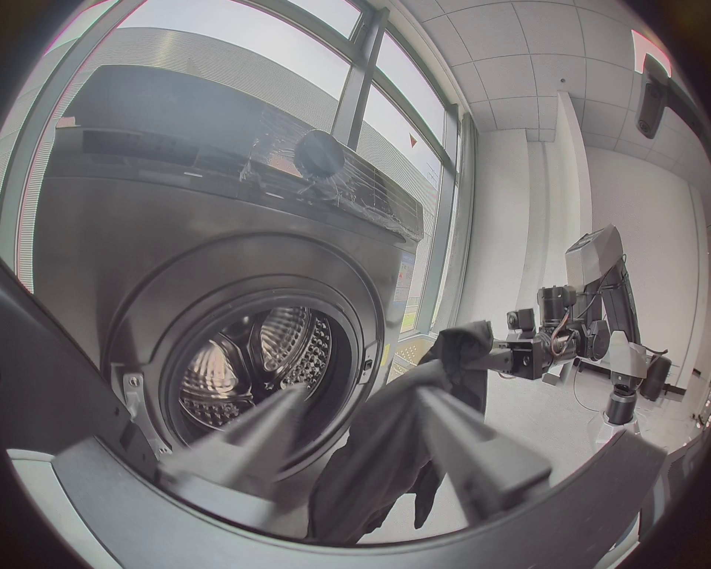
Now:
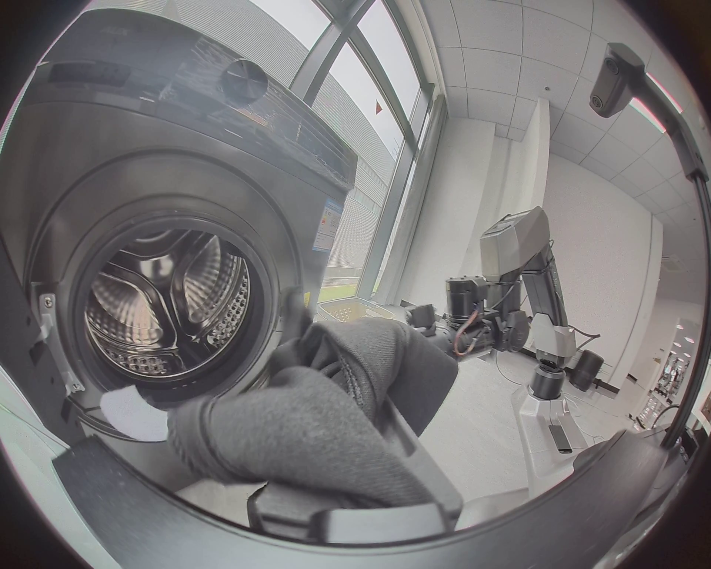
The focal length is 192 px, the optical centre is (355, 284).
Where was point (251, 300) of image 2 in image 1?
[334, 355]
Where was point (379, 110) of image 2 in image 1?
[414, 143]
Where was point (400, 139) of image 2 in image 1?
[437, 167]
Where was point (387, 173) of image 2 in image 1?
[432, 203]
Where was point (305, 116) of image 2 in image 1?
[376, 178]
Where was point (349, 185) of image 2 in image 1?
[420, 235]
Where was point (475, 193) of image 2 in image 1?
[522, 206]
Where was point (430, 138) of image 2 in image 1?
[466, 159]
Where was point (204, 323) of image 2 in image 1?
[278, 371]
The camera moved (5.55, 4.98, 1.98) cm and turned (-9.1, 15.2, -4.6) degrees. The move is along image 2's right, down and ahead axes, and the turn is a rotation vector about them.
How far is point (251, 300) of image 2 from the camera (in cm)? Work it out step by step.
In image 1: (334, 355)
Lens distortion: too large to triangulate
Estimated depth ≈ 36.0 cm
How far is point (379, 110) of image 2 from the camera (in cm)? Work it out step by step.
In image 1: (414, 143)
Lens distortion: too large to triangulate
Estimated depth ≈ 126.8 cm
